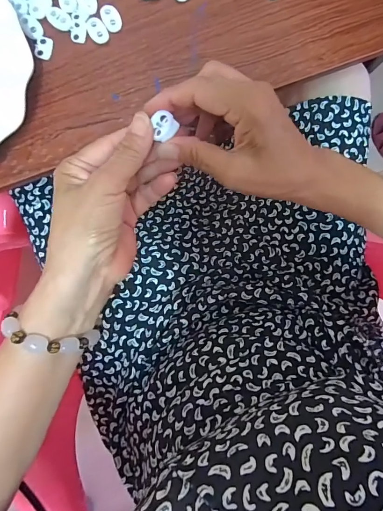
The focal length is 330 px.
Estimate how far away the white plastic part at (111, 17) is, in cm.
29.1
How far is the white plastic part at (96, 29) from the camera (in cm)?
29.1
